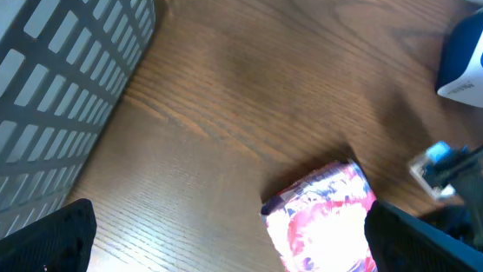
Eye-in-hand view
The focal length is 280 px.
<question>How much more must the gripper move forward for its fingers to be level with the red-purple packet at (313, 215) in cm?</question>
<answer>About 16.3 cm.</answer>
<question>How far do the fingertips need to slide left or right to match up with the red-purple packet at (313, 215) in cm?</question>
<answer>Approximately 9.4 cm right.</answer>
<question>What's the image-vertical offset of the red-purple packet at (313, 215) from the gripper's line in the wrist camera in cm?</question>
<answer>Target offset 16.7 cm down.</answer>
